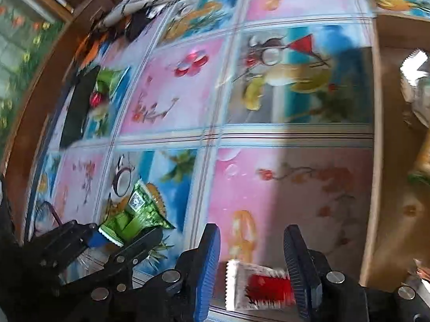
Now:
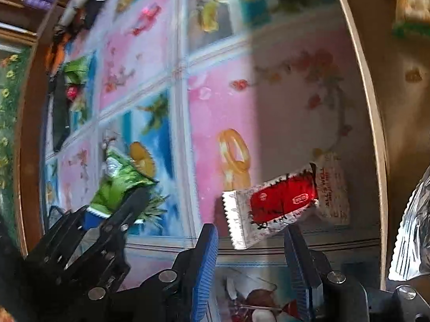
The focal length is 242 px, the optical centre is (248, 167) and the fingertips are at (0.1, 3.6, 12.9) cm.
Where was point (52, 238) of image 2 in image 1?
[52, 241]
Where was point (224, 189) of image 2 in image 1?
[228, 258]
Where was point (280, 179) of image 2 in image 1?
[278, 272]
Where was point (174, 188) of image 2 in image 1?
[180, 241]
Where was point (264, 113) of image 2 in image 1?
[280, 208]
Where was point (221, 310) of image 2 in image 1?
out of view
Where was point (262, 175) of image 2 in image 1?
[264, 259]
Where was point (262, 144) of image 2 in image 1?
[271, 233]
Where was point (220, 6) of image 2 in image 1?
[267, 86]
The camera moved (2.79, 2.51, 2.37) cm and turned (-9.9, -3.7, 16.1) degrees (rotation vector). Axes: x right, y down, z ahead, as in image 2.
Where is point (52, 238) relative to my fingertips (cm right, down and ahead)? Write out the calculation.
Same point in image 1: (52, 241)
Lens distortion: too large to triangulate
Estimated depth: about 15.8 cm
Right of the camera: about -17.9 cm
Down from the camera: about 6.4 cm
Offset = (right, down, depth) - fingertips = (-17.9, 6.4, 15.8) - (0.1, 3.6, 12.9) = (-18.0, 2.8, 2.9) cm
Between the fingers? no
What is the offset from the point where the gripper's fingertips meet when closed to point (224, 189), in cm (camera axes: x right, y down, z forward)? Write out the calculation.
Same point in image 1: (228, 258)
Lens distortion: small
Corrected for the turn = (228, 258) rotated by (9.9, 3.7, -16.1) degrees = (263, 213)
Shift in x = 263 - 224 = 39 px
Pixels from centre = 263 - 248 = 15 px
Depth = (focal length * move right - pixels from centre * move ahead) / shift = (242 * 2.79 - 15 * 2.37) / 39 = (675.18 - 35.55) / 39 = 639.63 / 39 = 16.4 cm
Right of the camera = (x - centre x) * depth / focal length = (224 - 248) * 16.4 / 242 = -1.6 cm
Down from the camera = (y - centre y) * depth / focal length = (189 - 167) * 16.4 / 242 = 1.5 cm
Offset = (right, down, depth) - fingertips = (-1.6, 1.5, 16.4) - (0.1, 3.6, 12.9) = (-1.7, -2.1, 3.5) cm
Between the fingers? no
